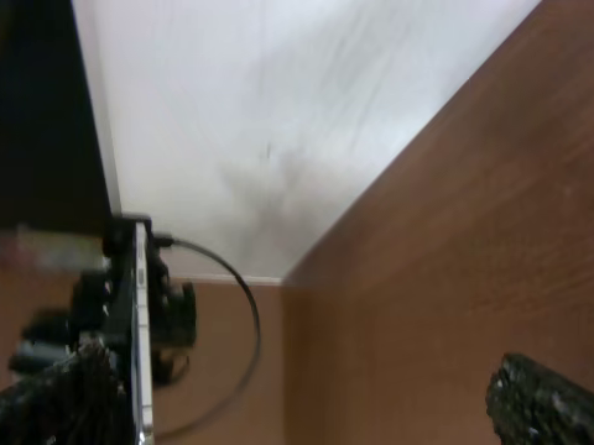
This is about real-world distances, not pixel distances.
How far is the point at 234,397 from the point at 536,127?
2.520ft

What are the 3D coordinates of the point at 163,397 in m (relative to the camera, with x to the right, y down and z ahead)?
(-0.273, 0.360, 0.829)

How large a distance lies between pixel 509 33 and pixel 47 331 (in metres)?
0.512

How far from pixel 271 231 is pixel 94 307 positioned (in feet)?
1.327

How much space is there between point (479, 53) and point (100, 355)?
0.418 metres

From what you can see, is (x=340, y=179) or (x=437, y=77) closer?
(x=437, y=77)

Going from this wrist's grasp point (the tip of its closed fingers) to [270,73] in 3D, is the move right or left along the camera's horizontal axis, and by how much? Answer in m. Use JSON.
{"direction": "left", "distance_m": 0.029}

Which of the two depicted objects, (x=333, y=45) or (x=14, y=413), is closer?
(x=14, y=413)

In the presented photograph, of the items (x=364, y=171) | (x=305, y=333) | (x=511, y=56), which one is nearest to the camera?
(x=511, y=56)

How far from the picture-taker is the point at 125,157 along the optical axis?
51.7cm

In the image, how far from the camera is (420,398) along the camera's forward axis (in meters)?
0.446

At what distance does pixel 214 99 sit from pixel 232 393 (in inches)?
25.86

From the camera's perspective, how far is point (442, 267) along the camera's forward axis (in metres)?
0.434

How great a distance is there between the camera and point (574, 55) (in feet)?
1.000

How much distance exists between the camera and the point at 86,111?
444mm

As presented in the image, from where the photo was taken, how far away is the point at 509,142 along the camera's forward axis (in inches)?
14.20

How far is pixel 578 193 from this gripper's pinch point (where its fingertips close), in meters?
0.291

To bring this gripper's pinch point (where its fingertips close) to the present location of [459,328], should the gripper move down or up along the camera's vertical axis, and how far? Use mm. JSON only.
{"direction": "down", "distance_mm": 72}

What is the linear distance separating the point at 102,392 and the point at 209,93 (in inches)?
14.90

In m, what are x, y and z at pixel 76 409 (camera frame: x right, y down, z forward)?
(-0.044, 0.038, 0.081)

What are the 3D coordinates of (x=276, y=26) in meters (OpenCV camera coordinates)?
(-0.018, -0.174, 0.354)

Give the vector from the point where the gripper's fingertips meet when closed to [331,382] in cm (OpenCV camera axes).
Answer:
(5.7, 24.1, 59.4)

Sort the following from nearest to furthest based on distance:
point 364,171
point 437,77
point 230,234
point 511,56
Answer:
point 511,56 → point 437,77 → point 364,171 → point 230,234

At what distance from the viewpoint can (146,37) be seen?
36.3 cm

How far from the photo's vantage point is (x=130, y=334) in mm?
301

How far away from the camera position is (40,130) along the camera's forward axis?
46.0cm

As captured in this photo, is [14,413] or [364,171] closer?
[14,413]
